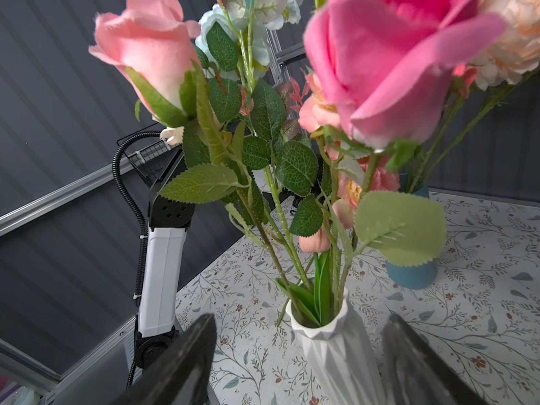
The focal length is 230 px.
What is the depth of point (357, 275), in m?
0.54
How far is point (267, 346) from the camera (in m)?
0.48
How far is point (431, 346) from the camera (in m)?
0.38
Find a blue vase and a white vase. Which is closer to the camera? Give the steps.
Blue vase: at (414, 277), depth: about 44.8 cm
White vase: at (337, 349), depth: about 23.2 cm
Depths: 23.2 < 44.8
Answer: white vase
